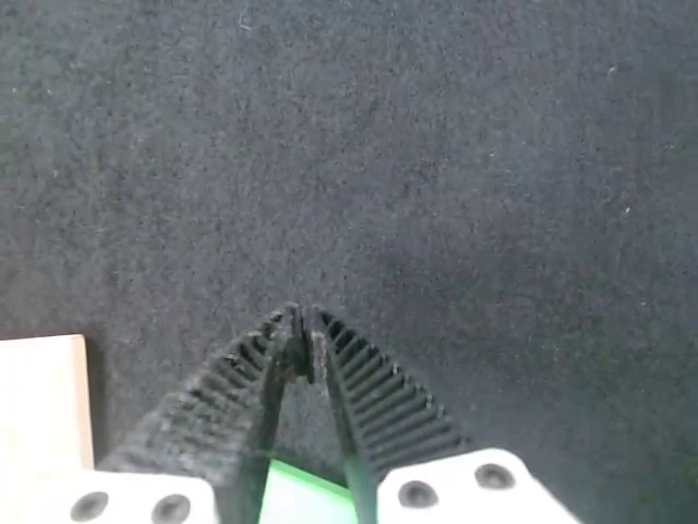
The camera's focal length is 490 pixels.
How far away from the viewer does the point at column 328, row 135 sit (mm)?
164

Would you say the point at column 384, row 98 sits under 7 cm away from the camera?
Nope

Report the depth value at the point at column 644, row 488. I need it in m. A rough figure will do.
0.16

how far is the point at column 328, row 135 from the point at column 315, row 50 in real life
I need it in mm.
29

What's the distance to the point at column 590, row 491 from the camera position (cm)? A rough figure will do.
16

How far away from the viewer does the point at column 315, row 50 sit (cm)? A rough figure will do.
16

